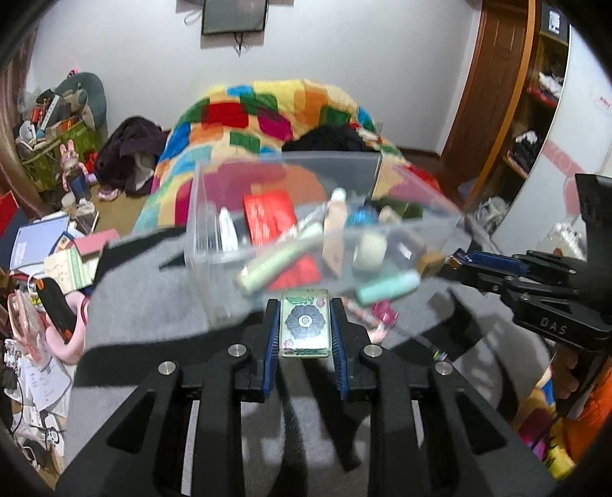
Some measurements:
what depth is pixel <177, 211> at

37.5 cm

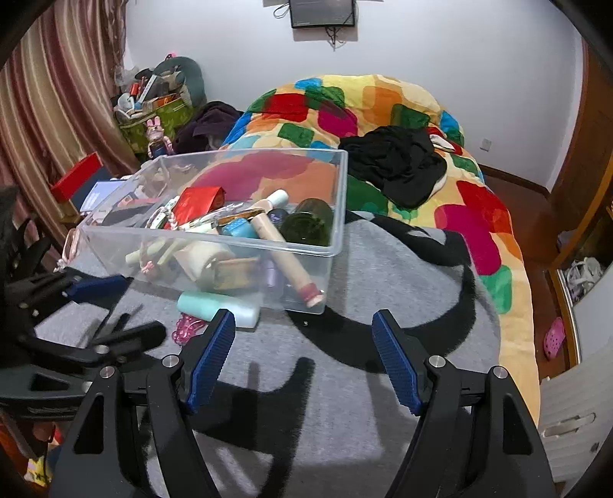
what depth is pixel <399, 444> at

10.4 cm

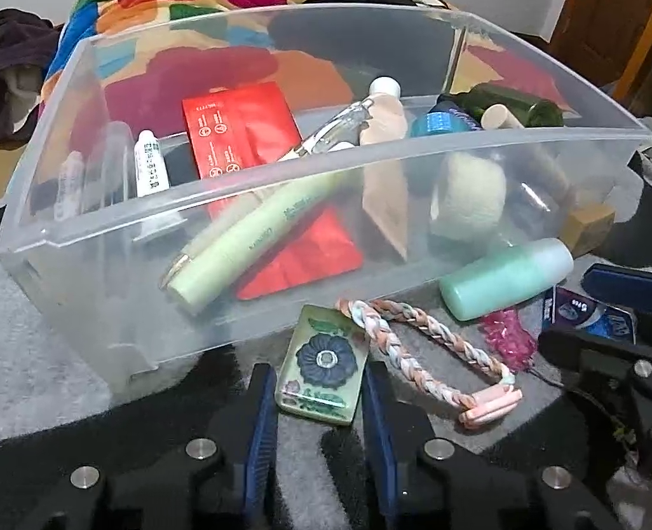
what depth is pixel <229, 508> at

6.0 cm

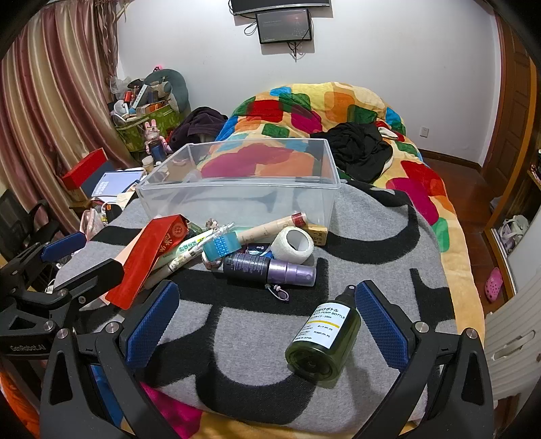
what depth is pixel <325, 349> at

10.7 cm

